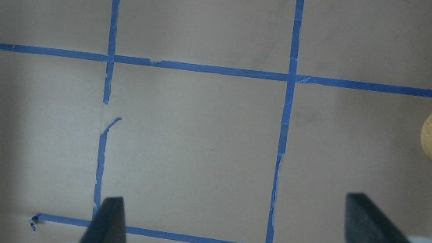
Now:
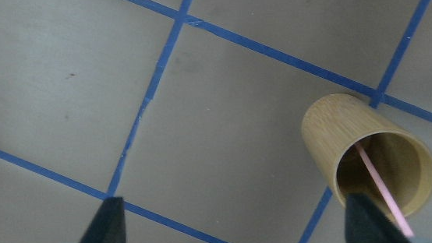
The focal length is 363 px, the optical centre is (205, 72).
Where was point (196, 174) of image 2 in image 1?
[339, 209]
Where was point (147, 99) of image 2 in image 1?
[281, 154]
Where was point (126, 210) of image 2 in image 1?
out of view
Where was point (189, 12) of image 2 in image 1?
[297, 73]
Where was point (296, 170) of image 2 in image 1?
[428, 182]
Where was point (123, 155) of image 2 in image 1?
[271, 208]
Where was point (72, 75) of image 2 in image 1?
[211, 150]
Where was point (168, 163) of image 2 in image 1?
[312, 205]
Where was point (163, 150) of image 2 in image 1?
[305, 195]
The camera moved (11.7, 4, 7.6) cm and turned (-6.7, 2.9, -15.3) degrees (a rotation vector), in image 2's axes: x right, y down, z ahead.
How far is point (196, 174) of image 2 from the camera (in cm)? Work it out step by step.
Match in image 1: (339, 209)
Lens distortion: small
Without the rotation = (339, 209) rotated by (6.7, -2.9, 15.3) degrees = (281, 187)
Parallax in x = 281 - 196 = 85 px
Pixels from centre = 281 - 205 = 76 px
Depth = (focal length * move right - pixels from centre * move ahead) / parallax = (363 * 11.7 - 76 * 7.6) / 85 = (4247.1 - 577.6) / 85 = 3669.5 / 85 = 43.2 cm
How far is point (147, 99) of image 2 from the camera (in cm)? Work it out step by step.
Match in image 1: (281, 154)
Lens distortion: small
Without the rotation = (281, 154) rotated by (6.7, -2.9, 15.3) degrees = (243, 124)
Parallax in x = 243 - 147 = 96 px
Pixels from centre = 243 - 205 = 38 px
Depth = (focal length * move right - pixels from centre * move ahead) / parallax = (363 * 11.7 - 38 * 7.6) / 96 = (4247.1 - 288.8) / 96 = 3958.3 / 96 = 41.2 cm
